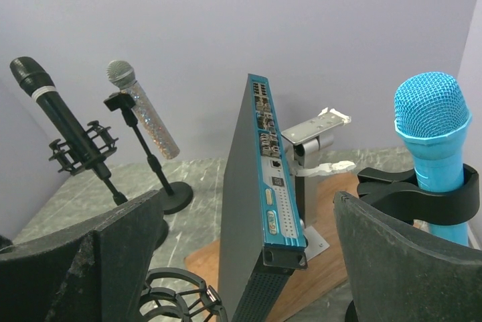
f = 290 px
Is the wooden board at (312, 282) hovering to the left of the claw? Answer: no
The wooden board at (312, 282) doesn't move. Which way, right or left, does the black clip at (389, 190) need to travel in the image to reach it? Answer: left
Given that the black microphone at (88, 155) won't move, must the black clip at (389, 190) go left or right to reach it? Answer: left
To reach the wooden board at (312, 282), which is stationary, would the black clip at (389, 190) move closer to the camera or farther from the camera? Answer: farther
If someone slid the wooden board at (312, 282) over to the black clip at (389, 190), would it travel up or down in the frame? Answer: up
